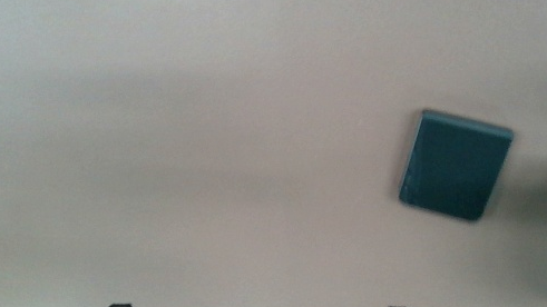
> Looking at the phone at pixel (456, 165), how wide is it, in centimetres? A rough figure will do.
approximately 7cm
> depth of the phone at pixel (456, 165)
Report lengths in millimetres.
approximately 361mm
